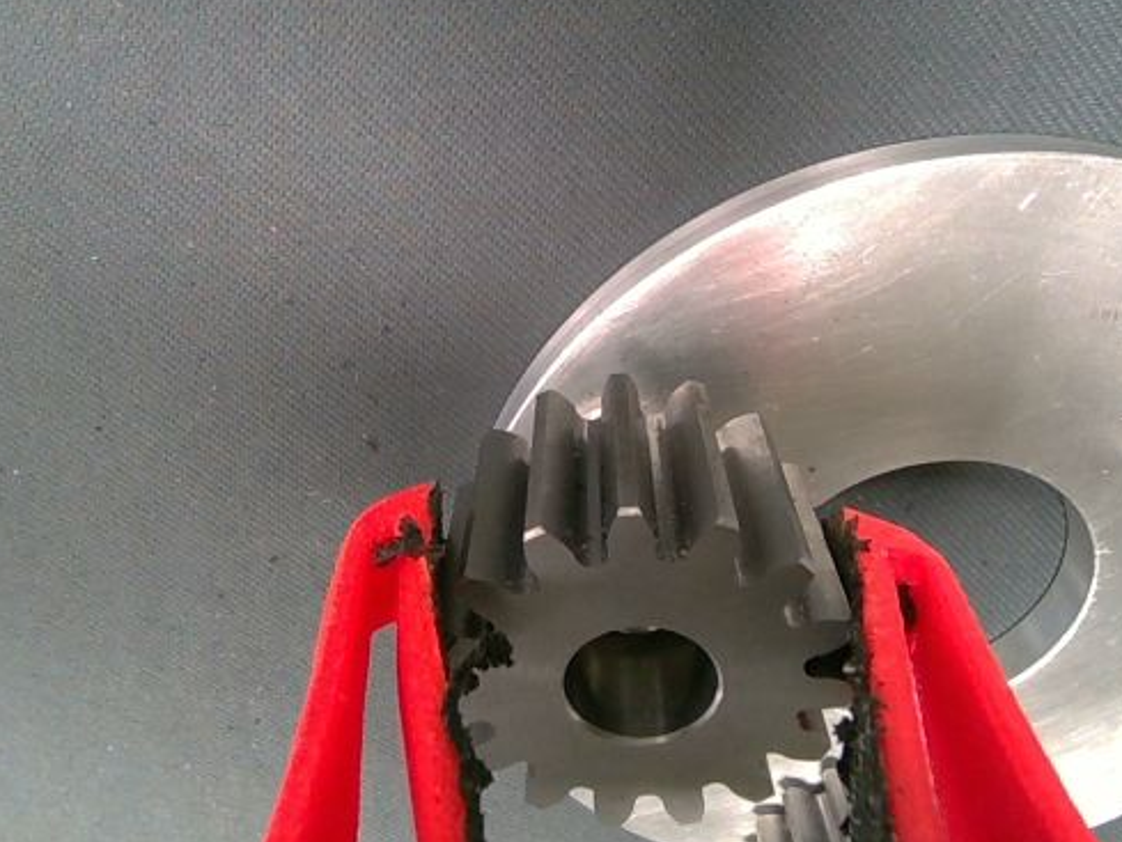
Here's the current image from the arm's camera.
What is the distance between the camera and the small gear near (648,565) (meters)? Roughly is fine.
0.08 meters

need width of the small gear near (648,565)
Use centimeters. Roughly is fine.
4 centimeters

